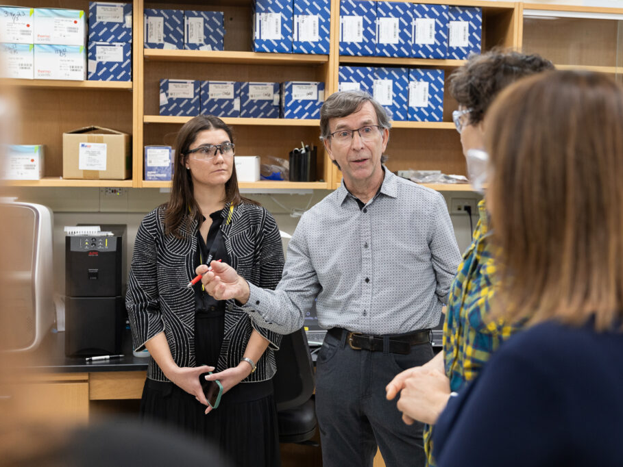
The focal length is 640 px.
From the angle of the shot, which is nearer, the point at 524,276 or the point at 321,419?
the point at 524,276

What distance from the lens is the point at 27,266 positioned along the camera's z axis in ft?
8.59

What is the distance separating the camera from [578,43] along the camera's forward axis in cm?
329

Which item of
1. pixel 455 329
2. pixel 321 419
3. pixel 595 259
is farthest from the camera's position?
pixel 321 419

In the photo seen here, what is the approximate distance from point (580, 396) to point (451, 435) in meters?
0.19

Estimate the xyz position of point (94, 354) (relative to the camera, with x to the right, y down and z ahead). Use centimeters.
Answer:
(-89, 50, 263)

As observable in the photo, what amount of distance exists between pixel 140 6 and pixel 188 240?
4.09 ft

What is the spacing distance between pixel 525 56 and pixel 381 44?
6.37 ft

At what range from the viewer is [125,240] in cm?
315

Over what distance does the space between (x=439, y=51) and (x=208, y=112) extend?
1159 millimetres

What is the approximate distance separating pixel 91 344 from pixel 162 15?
153cm

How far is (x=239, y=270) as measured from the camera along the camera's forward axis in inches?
91.1

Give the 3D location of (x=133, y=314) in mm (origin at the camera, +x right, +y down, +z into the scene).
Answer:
(-655, 299, 2353)

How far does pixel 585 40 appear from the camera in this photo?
329 centimetres

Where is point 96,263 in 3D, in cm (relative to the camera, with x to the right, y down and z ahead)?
(-89, 12, 264)

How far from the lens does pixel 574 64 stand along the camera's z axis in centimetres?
329

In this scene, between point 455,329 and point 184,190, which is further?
point 184,190

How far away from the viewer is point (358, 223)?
211 centimetres

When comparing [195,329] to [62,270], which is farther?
[62,270]

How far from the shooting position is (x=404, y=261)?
2.07 m

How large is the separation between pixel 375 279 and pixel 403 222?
0.68 ft

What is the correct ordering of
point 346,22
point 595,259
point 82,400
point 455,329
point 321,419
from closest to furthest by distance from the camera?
point 595,259, point 455,329, point 321,419, point 82,400, point 346,22

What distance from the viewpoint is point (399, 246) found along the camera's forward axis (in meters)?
2.07
